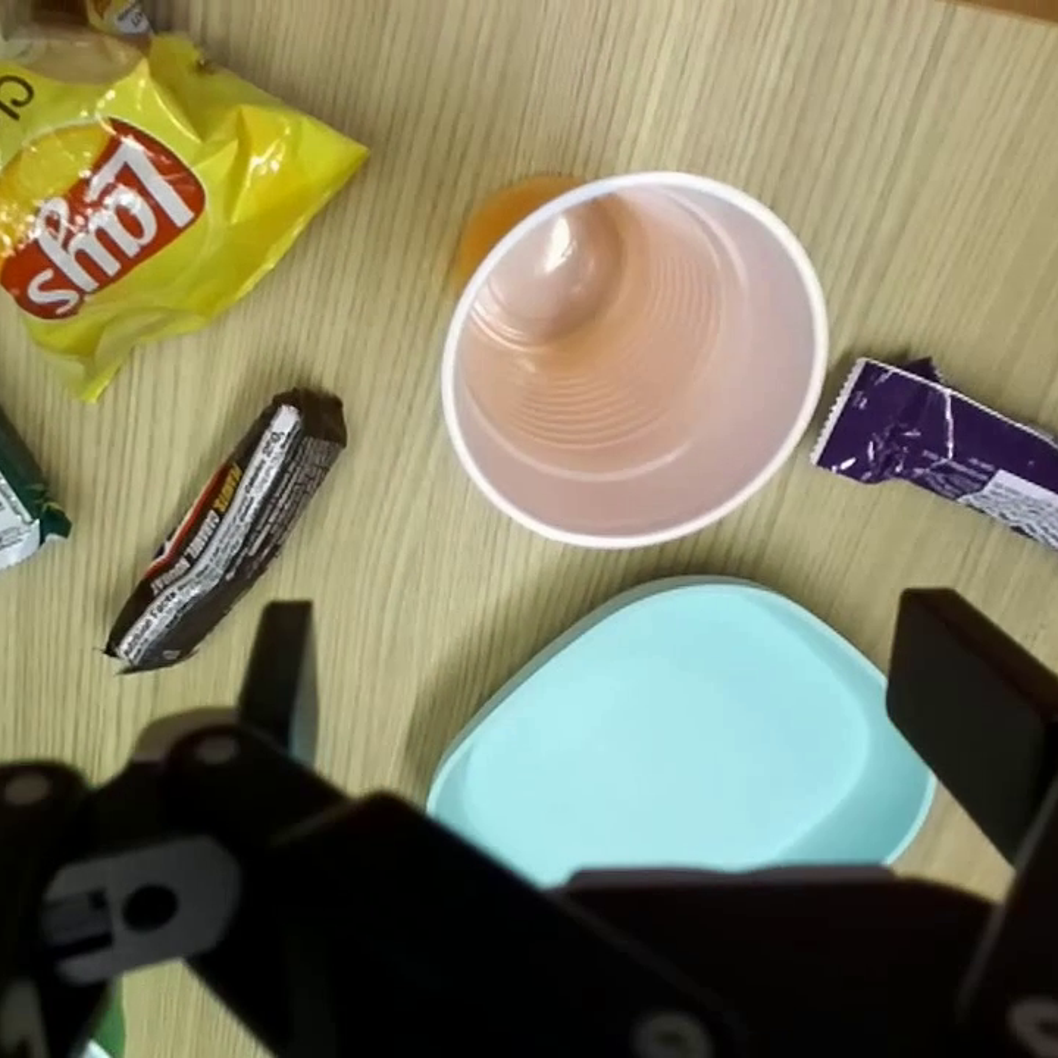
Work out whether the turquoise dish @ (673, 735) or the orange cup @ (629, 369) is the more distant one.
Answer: the turquoise dish
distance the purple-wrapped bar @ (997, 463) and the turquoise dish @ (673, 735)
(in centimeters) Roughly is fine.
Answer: 16 cm
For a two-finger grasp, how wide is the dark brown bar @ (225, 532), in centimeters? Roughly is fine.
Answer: 3 cm
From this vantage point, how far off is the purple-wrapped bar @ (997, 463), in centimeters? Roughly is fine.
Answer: 37 cm
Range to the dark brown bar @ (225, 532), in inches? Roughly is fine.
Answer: 14 in
